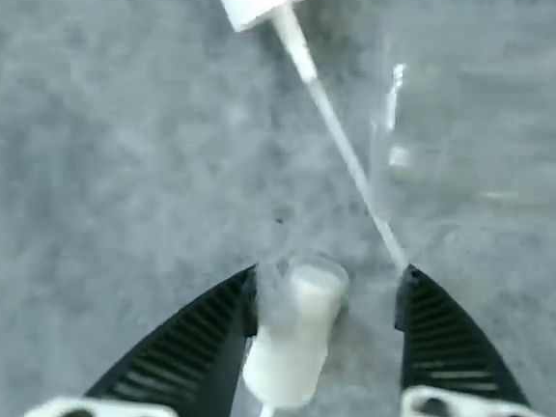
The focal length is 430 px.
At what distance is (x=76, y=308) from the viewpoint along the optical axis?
15.7 centimetres

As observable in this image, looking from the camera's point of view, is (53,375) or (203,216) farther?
(53,375)

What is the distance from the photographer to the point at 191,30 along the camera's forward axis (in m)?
0.118

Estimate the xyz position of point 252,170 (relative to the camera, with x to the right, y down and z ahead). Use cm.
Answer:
(-0.7, -1.1, 12.7)

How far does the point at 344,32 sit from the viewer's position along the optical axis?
0.112 metres

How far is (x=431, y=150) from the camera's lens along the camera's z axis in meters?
0.116

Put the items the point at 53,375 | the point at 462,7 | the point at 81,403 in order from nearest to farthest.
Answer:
1. the point at 81,403
2. the point at 462,7
3. the point at 53,375

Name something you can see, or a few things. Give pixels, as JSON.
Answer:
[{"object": "clear bottle", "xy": [464, 130]}]

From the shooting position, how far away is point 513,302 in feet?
0.413

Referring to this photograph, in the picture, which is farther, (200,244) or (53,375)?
(53,375)

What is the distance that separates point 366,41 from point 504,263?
0.233ft

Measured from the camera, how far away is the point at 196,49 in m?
0.120

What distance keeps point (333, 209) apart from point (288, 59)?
0.142 ft

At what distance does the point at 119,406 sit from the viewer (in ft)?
0.254

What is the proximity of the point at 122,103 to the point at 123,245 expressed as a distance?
0.046 meters

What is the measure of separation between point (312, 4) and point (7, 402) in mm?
194

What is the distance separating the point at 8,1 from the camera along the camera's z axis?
0.410 feet

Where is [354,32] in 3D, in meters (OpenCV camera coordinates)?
(0.019, -0.044, 0.111)
